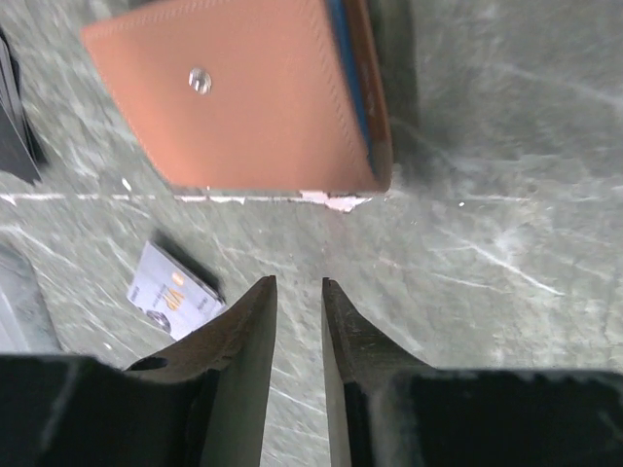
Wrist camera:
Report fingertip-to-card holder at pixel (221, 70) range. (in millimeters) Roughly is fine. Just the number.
77
